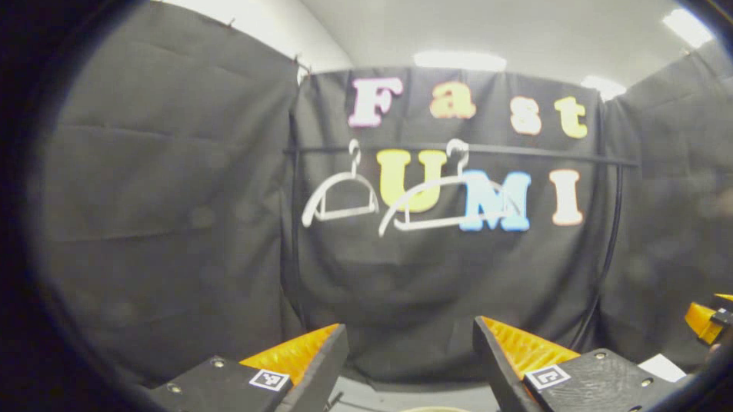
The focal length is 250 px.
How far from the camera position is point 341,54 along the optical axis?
2594mm

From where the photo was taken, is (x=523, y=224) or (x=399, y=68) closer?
(x=523, y=224)

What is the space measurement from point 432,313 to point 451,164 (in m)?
0.810

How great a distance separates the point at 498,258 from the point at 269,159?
1.234m

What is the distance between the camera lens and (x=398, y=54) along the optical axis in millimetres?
2648

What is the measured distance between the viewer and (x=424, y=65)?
112.9 cm

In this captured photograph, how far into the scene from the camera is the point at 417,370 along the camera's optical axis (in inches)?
39.33

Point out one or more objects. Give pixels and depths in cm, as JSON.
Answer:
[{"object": "black rail", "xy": [531, 151], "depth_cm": 97.5}]

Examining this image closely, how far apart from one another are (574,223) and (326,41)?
2.986m

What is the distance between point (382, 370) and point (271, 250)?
92.5 centimetres

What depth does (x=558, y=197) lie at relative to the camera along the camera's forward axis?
0.918 m

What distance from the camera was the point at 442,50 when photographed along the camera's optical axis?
236.5cm

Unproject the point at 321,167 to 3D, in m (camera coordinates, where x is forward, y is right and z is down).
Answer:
(1.182, -0.223, -0.209)

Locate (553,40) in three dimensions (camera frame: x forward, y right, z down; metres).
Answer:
(1.425, 1.867, -2.057)

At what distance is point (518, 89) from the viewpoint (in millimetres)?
982

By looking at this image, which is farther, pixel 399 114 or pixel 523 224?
pixel 399 114

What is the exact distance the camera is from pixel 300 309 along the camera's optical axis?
1.178 metres
